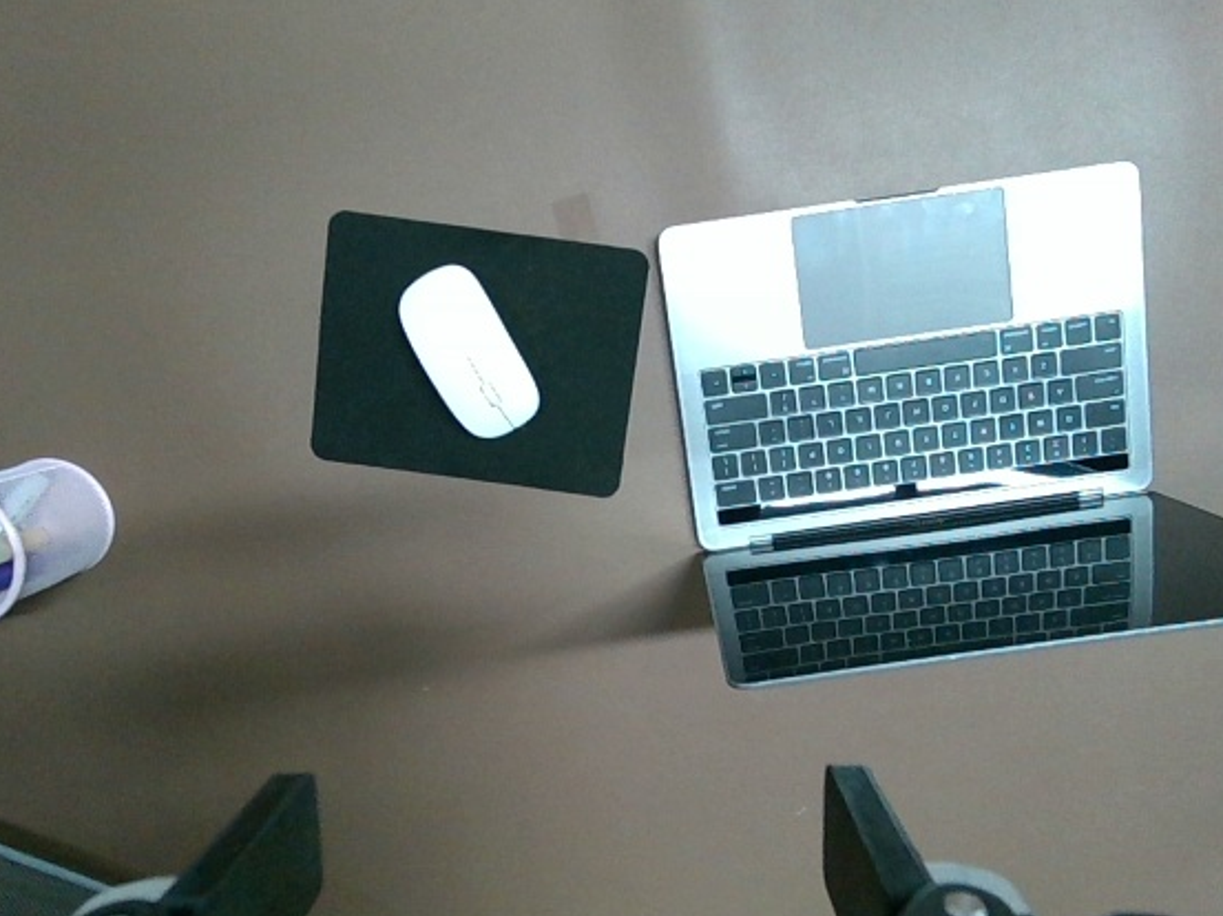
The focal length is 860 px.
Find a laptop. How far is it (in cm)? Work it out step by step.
Pixel: (905, 366)
Opposite edges: (679, 404), (1144, 338)
Span in the image = √((1144 − 679)² + (404 − 338)²) = 470 px
Actual span ≈ 29.9 cm
Distance = focal length × actual span ÷ span in the image = 860 × 29.9 ÷ 470 = 54.7 cm
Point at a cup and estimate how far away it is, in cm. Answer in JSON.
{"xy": [51, 509], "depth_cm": 53.6}
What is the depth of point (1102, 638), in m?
0.365
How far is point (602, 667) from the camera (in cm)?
58.7
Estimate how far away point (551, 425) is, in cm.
56.0
